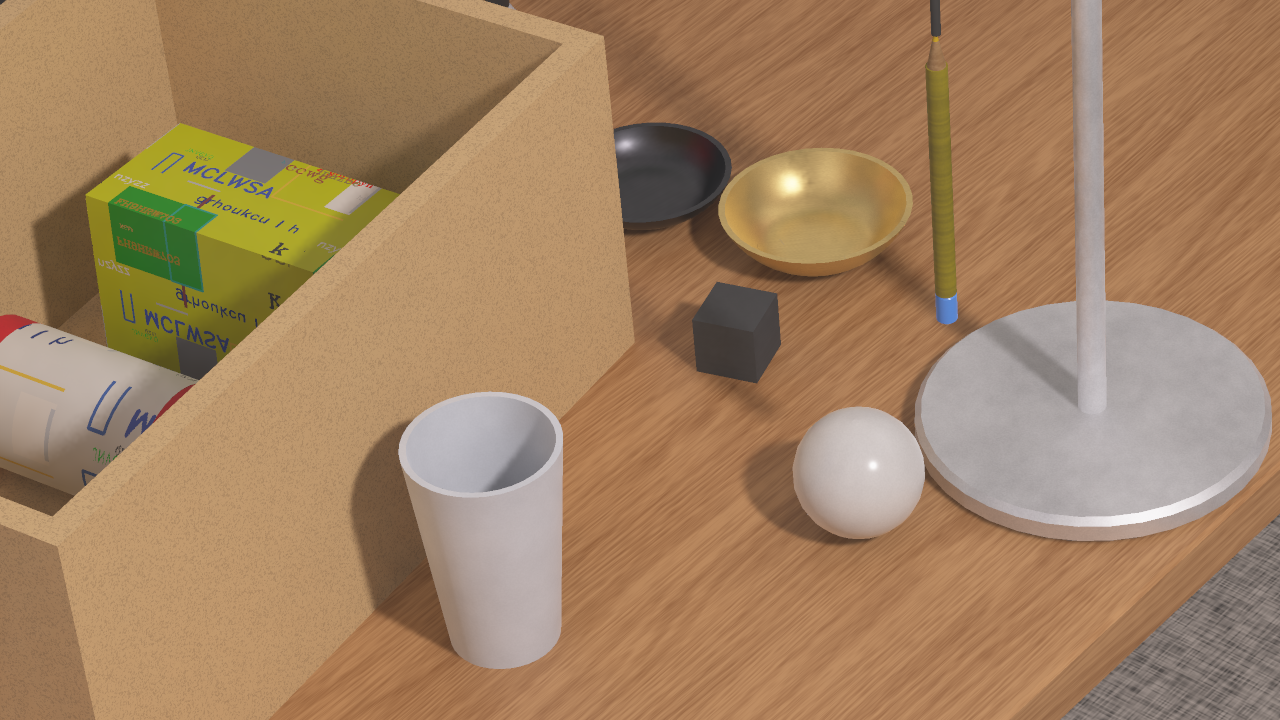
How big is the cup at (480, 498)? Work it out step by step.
Real span ~ 11.7 cm
Endpoints: (480, 392), (480, 666)
Span in pixels = 666 - 392 = 274 px
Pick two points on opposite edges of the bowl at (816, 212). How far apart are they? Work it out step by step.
Real span ~ 8.9 cm
Endpoints: (719, 212), (910, 212)
Span in pixels = 910 - 719 = 191 px
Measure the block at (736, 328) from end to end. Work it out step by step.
Real span ~ 4.2 cm
Endpoints: (727, 377), (745, 287)
Span in pixels = sqrt((745 - 727)**2 + (377 - 287)**2) = 92 px
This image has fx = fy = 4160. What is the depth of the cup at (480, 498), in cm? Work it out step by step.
Distance from the camera = focal length * real span / span in pixels = 4160 * 11.7 / 274 = 177.6 cm
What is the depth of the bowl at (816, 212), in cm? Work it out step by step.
Distance from the camera = focal length * real span / span in pixels = 4160 * 8.9 / 191 = 193.8 cm
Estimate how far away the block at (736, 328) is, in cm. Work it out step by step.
Distance from the camera = focal length * real span / span in pixels = 4160 * 4.2 / 92 = 189.9 cm
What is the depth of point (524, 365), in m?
1.83
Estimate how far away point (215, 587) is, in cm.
167.0
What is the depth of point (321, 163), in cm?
194.5
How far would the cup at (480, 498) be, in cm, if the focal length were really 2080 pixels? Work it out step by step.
Distance from the camera = focal length * real span / span in pixels = 2080 * 11.7 / 274 = 88.8 cm
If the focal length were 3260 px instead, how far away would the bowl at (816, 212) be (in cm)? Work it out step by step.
Distance from the camera = focal length * real span / span in pixels = 3260 * 8.9 / 191 = 151.9 cm
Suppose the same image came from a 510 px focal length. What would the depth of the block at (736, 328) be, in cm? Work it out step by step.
Distance from the camera = focal length * real span / span in pixels = 510 * 4.2 / 92 = 23.3 cm
